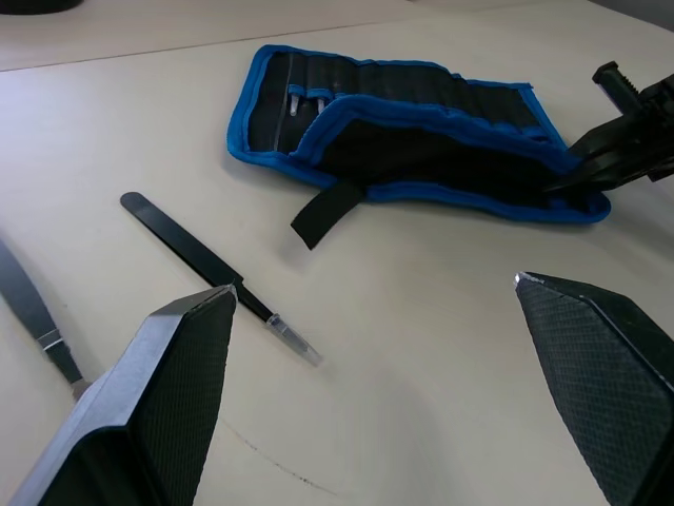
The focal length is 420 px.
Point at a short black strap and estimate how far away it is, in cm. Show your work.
Location: (323, 212)
Endpoints: (314, 197), (338, 221)
Apparent span = sqrt((338 - 314)^2 + (221 - 197)^2) = 34 px
Real span: about 1.6 cm
Depth = focal length * real span / apparent span = 420 * 1.6 / 34 = 19.8 cm
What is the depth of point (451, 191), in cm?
21.8
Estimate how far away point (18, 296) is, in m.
0.139
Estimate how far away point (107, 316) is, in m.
0.141
